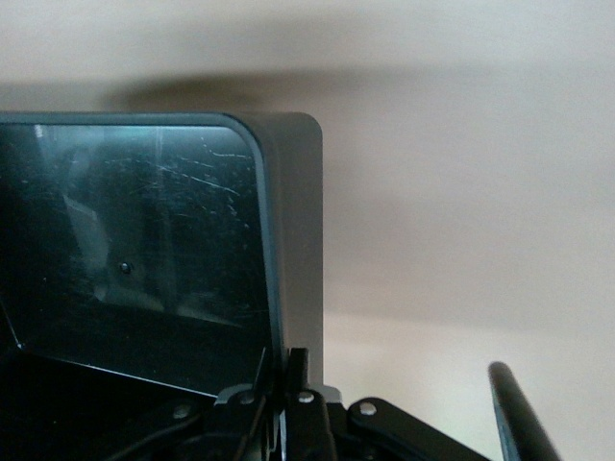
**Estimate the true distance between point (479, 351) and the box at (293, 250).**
36.2 centimetres

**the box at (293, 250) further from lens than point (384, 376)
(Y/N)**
N

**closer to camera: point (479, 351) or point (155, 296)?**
Point (155, 296)

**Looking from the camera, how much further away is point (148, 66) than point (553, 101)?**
4.7 centimetres

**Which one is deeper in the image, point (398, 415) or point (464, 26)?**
Point (464, 26)

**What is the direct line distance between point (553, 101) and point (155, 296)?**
35.4 centimetres

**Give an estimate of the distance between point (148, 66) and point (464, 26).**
26.6 centimetres

